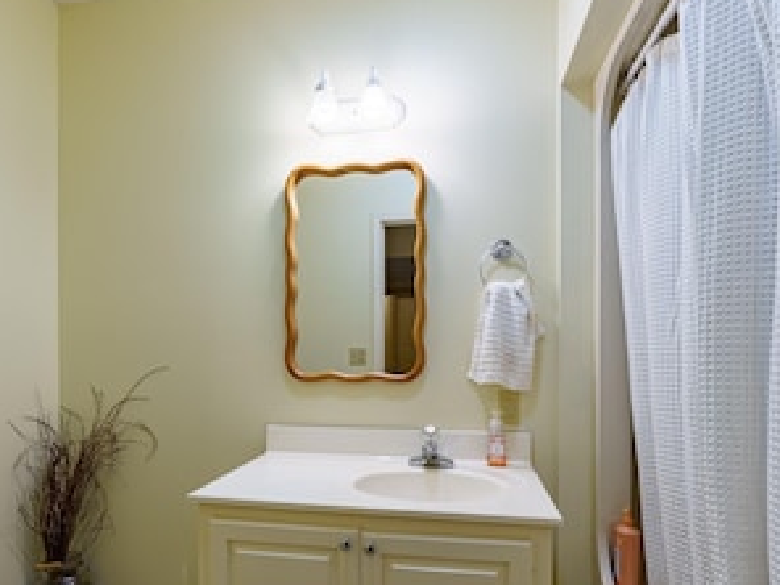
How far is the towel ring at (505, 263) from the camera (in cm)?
163.6
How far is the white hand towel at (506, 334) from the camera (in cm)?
157.4
